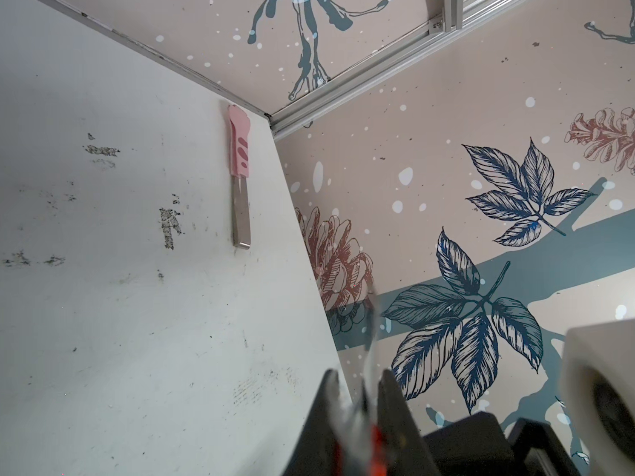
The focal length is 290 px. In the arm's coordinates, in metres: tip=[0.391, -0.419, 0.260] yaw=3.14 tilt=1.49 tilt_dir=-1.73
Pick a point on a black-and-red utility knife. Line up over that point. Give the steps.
Black-and-red utility knife: pixel (377, 446)
Spot straight below the gripper: left of the picture
Offset right in the picture ≈ -0.003 m
Offset up in the picture ≈ -0.018 m
Picture right, in the arm's axes = (cos(yaw), sin(yaw)) = (cos(3.14), sin(3.14)) = (-1.000, 0.002)
Picture up, in the arm's axes = (-sin(yaw), cos(yaw)) = (-0.002, -1.000)
Move = offset right · picture right + offset up · picture up = -0.003 · (-1.000, 0.002) + (-0.018) · (-0.002, -1.000) = (0.003, 0.018) m
Target = tip + move = (0.391, -0.419) + (0.003, 0.018) = (0.394, -0.401) m
Distance to move = √(0.003² + 0.018²) = 0.018 m
Lined up to begin with (within 0.02 m)? 0.018 < 0.02, so yes
